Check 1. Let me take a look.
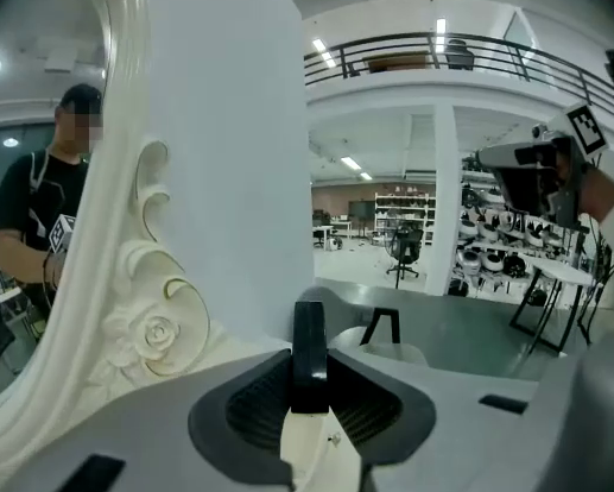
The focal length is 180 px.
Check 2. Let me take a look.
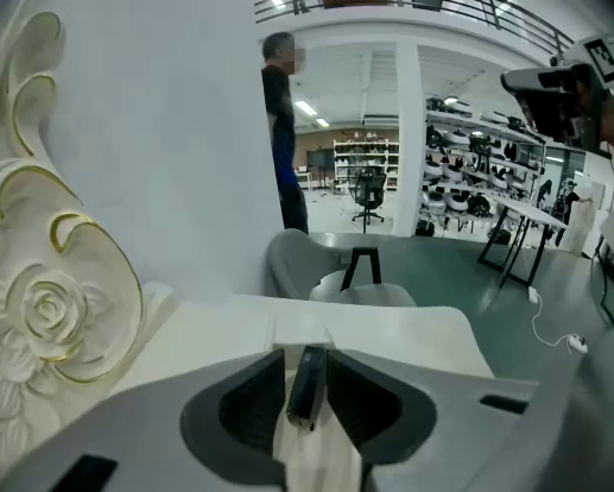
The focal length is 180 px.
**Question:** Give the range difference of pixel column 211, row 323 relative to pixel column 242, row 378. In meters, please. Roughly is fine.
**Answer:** 0.11

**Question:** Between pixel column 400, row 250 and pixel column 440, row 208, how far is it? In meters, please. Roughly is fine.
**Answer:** 0.78

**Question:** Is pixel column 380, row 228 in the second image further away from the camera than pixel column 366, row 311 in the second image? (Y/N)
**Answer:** Y

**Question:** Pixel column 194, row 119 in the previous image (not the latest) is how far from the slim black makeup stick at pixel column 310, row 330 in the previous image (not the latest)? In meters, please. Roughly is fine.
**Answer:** 0.35

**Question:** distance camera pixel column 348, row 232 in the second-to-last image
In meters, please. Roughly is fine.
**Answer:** 5.87

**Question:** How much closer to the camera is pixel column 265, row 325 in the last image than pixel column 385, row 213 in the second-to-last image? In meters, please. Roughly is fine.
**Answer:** 5.58

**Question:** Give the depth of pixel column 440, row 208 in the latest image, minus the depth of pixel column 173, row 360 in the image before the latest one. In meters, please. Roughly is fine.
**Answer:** 1.80

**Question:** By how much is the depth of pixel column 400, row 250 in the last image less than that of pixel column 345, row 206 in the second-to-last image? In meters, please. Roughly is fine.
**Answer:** 4.02

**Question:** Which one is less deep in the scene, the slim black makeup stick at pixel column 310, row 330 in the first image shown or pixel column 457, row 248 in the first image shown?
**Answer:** slim black makeup stick at pixel column 310, row 330 in the first image shown

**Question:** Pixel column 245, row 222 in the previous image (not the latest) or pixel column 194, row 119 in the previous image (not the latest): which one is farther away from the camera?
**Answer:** pixel column 245, row 222 in the previous image (not the latest)

